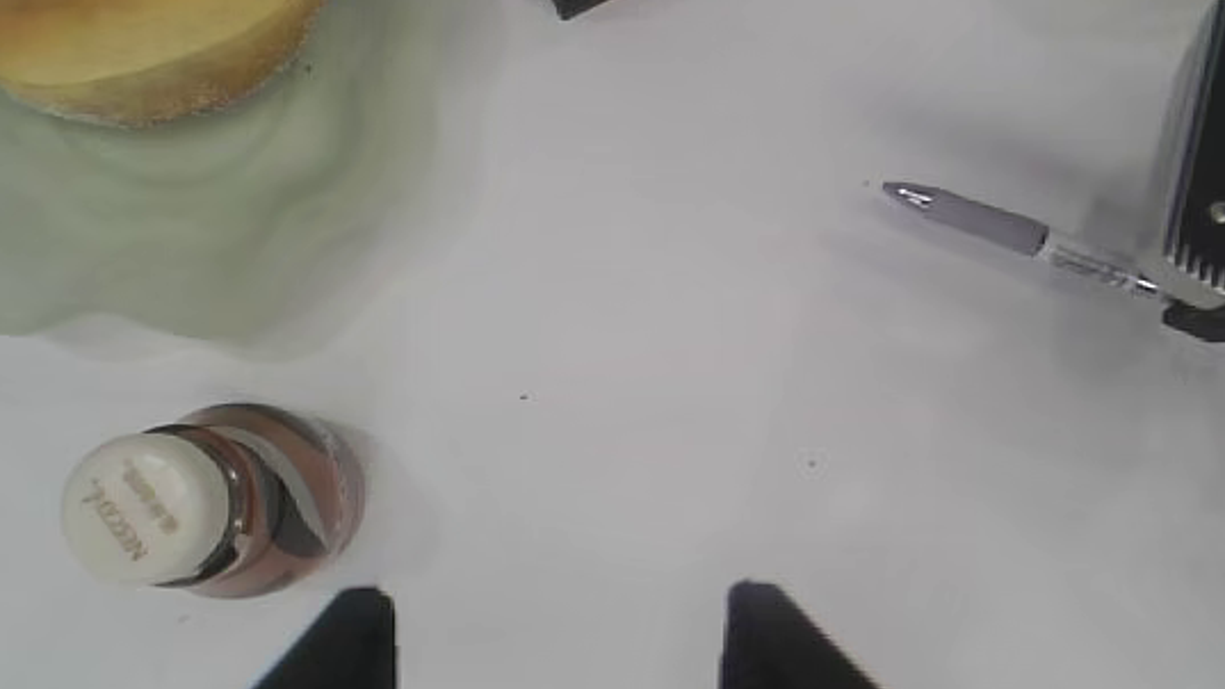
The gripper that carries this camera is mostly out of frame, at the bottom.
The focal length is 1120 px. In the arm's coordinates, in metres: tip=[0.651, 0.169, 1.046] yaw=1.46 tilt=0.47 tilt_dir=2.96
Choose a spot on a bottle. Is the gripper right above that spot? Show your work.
Bottle: at (201, 507)
Going straight down, the gripper lands at: (516, 538)
Error right in the picture ≈ -0.071 m
Error up in the picture ≈ 0.014 m
Picture right, in the arm's axes = (cos(yaw), sin(yaw)) = (cos(1.46), sin(1.46)) = (0.111, 0.994)
Picture up, in the arm's axes = (-sin(yaw), cos(yaw)) = (-0.994, 0.111)
Move = error right · picture right + error up · picture up = -0.071 · (0.111, 0.994) + 0.014 · (-0.994, 0.111) = (-0.022, -0.069) m
Goal = tip + move = (0.651, 0.169) + (-0.022, -0.069) = (0.629, 0.100) m
Length of the move = √((-0.022)² + (-0.069)²) = 0.072 m
Lined up (within 0.02 m)? 0.072 ≥ 0.02, so no
